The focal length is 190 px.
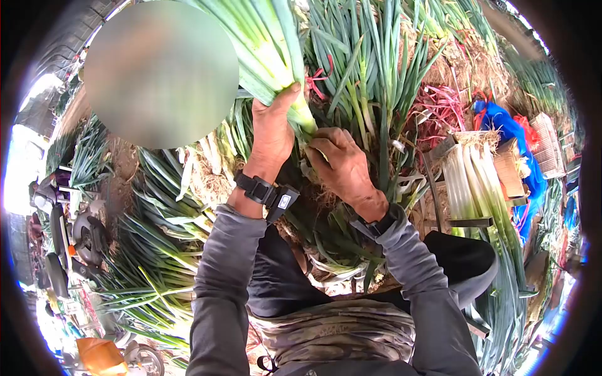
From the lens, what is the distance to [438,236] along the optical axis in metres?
0.63

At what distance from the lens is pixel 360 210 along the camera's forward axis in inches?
12.68

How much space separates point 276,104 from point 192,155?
50.8 centimetres

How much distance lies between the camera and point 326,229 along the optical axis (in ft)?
2.39

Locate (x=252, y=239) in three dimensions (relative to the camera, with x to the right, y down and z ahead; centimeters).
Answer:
(-8.0, 7.7, 31.2)

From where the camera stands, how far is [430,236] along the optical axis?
0.67m

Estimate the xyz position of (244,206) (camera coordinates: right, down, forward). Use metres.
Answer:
(-0.086, 0.020, 0.293)

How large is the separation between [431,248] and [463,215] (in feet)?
0.93

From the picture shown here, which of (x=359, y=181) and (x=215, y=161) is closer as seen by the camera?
(x=359, y=181)

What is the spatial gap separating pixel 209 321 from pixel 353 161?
12.89 inches

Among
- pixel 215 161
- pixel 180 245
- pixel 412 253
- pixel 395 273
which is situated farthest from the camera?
pixel 180 245

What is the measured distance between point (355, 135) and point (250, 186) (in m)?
0.59

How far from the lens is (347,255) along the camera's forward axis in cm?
72.8

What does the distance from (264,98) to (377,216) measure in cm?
26.1

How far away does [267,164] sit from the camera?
0.29 metres

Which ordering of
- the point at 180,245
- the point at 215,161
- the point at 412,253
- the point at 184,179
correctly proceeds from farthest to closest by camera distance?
the point at 180,245
the point at 184,179
the point at 215,161
the point at 412,253

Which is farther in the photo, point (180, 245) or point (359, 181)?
point (180, 245)

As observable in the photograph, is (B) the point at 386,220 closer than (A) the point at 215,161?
Yes

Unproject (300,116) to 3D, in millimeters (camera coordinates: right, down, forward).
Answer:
(1, -133, 311)

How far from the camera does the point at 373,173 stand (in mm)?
714

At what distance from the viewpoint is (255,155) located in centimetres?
28.9

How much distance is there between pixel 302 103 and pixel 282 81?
5.6cm

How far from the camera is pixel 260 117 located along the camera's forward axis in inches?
10.61
